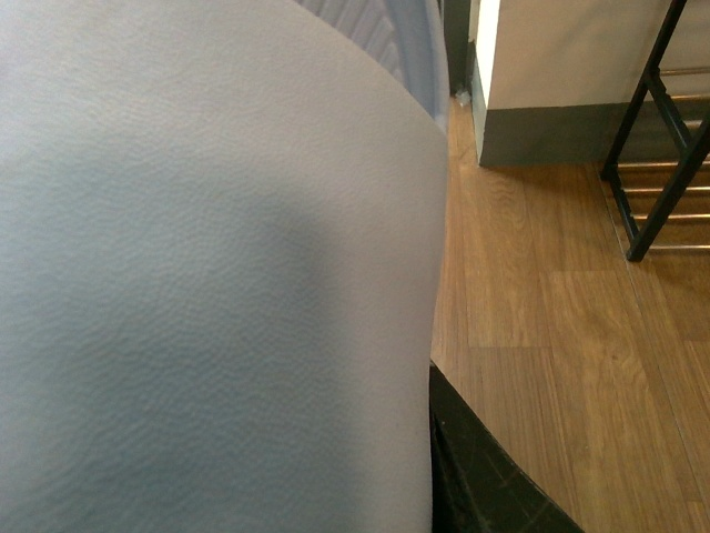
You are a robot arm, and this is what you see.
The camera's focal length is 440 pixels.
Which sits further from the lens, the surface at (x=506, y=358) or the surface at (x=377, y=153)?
surface at (x=506, y=358)

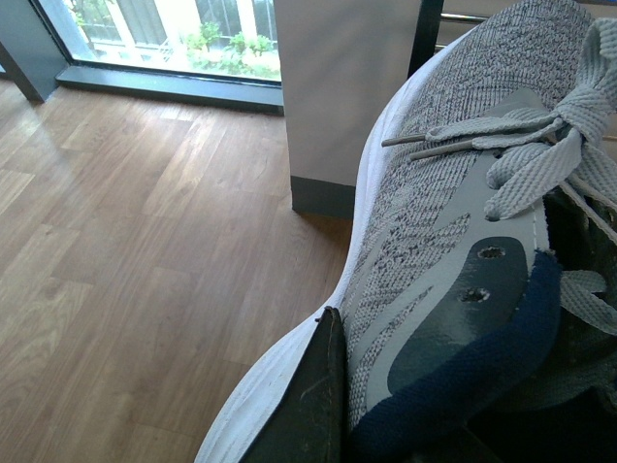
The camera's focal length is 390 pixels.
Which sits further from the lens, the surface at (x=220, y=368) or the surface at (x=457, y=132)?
surface at (x=220, y=368)

